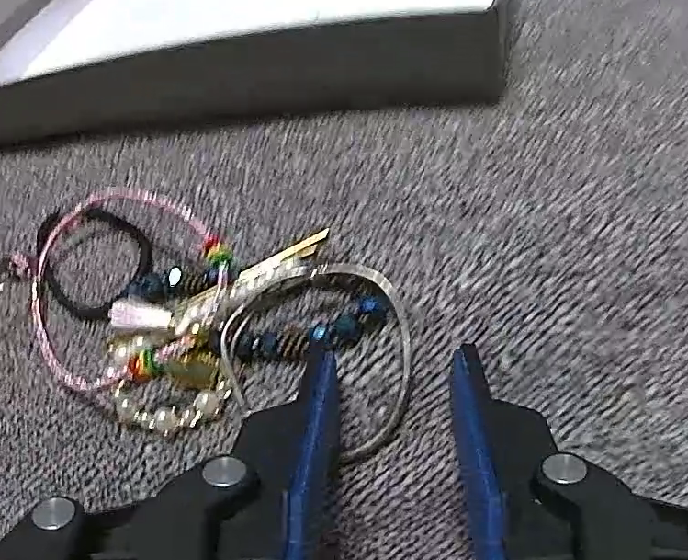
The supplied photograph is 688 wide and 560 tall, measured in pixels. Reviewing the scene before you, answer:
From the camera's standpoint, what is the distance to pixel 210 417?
0.451 ft

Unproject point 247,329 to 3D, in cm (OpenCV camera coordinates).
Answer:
(-2.5, 1.3, 14.6)

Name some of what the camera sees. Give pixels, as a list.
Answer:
- pearl bracelet (166, 416)
- silver bangle (377, 352)

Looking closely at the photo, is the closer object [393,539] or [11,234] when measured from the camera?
[393,539]

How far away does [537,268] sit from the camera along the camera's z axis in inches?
5.40

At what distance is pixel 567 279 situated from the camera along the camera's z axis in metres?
0.13

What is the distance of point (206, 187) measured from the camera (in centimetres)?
18.8

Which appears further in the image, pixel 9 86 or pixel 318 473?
pixel 9 86

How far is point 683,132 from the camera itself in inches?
5.99

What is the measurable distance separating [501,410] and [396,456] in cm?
3.8

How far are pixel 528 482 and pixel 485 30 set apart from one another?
136 mm

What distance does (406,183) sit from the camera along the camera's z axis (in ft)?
0.54

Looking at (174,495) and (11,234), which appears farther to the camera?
(11,234)

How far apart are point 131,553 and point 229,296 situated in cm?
8.3

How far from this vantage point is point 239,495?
0.08m

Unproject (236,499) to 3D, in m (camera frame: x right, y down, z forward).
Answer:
(-0.016, 0.032, 0.078)

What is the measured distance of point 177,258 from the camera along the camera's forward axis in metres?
0.17

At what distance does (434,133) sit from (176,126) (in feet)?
0.34
